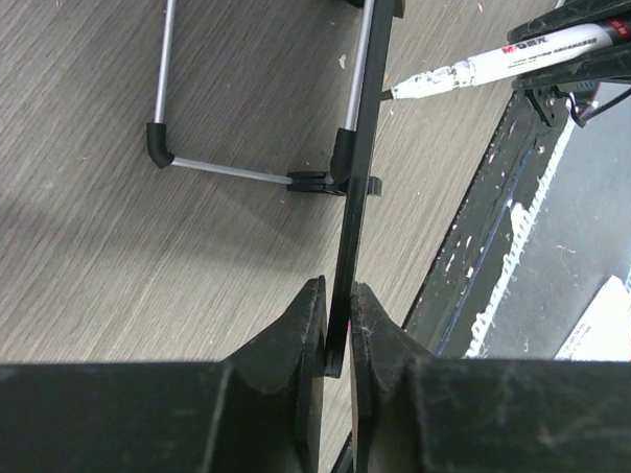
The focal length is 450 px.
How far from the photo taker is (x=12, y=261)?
23.9cm

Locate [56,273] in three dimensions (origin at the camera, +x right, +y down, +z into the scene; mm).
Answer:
(-139, 20, 251)

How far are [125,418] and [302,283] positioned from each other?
315 mm

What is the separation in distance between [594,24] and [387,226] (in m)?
0.255

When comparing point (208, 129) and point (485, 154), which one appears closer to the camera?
point (208, 129)

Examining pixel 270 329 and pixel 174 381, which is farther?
pixel 270 329

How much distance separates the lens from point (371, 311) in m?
0.110

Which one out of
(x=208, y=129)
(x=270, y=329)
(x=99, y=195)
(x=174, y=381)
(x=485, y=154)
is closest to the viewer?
(x=174, y=381)

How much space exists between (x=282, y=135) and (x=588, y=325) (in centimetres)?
58.9

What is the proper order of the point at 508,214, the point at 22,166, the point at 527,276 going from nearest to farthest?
the point at 22,166 → the point at 508,214 → the point at 527,276

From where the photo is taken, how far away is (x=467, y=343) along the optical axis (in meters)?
0.480

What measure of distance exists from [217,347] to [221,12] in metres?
0.217

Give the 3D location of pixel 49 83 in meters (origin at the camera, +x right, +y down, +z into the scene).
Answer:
(-0.136, -0.079, 0.237)

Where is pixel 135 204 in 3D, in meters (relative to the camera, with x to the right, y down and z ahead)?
(-0.105, -0.019, 0.269)

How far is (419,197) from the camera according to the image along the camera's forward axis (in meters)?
0.411

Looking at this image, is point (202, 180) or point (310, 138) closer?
point (202, 180)

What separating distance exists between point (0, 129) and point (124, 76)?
6.7cm

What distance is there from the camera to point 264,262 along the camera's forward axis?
32.5cm

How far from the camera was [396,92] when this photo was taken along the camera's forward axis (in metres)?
0.158

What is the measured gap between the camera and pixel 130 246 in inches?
10.65

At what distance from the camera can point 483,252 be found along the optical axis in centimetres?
47.8

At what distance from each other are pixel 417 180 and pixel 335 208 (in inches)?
3.79

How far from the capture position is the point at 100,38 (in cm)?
24.7
